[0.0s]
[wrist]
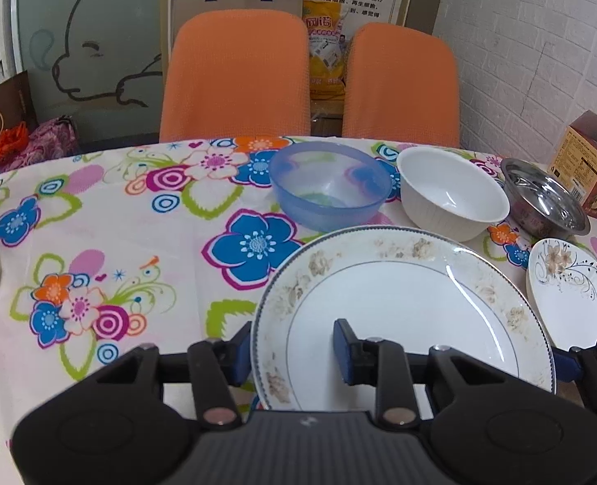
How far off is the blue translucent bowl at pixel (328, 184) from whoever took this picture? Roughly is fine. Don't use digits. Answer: twenty-nine centimetres
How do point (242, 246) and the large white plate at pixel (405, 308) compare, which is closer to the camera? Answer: the large white plate at pixel (405, 308)
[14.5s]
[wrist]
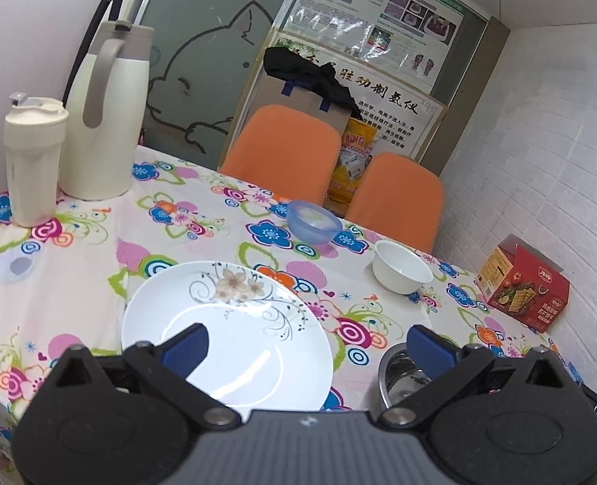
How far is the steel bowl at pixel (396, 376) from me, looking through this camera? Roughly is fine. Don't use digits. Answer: twenty-nine centimetres
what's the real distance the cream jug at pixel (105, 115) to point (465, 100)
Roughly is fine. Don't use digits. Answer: one hundred fifty-seven centimetres
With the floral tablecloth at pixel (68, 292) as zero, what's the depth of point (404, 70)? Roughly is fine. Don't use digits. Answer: one hundred two centimetres
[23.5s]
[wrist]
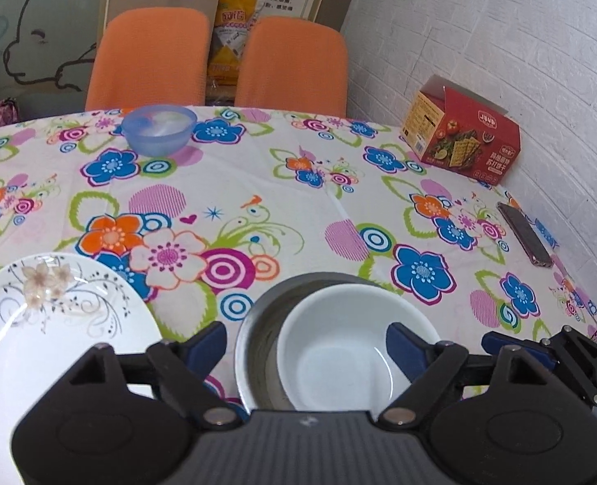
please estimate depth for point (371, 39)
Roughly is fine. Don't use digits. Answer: ninety-nine centimetres
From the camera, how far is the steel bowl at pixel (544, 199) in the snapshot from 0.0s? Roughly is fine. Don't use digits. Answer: thirty centimetres
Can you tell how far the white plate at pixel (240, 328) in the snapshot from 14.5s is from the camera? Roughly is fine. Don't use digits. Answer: twenty-eight centimetres
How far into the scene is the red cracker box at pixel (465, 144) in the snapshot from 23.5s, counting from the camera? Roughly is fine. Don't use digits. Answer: fifty-one centimetres
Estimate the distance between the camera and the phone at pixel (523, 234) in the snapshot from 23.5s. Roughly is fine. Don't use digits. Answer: forty-five centimetres
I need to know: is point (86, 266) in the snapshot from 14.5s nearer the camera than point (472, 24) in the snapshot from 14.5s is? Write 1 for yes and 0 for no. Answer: 1
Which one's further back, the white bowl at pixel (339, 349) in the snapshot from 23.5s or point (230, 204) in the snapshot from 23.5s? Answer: point (230, 204) in the snapshot from 23.5s
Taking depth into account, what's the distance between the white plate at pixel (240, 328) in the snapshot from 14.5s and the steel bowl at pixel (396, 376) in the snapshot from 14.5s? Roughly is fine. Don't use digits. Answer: seventeen centimetres
